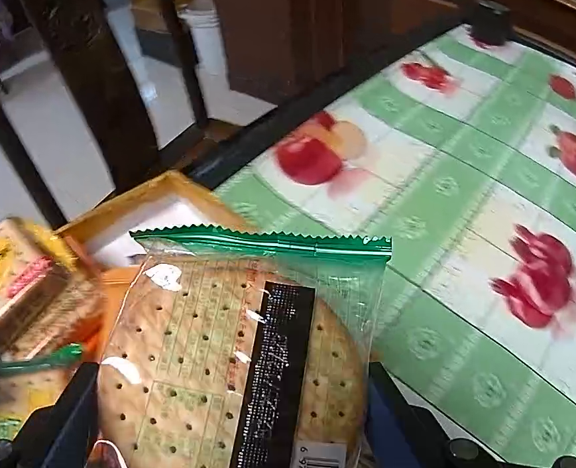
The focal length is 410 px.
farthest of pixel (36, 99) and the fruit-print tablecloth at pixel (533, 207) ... Pixel (36, 99).
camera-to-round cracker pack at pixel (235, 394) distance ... 3.8 inches.
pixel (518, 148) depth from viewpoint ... 13.2 inches.
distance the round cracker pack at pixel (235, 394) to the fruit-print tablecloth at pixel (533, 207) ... 11.5 inches.
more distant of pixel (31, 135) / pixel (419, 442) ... Pixel (31, 135).
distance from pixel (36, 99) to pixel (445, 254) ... 97.8 inches.
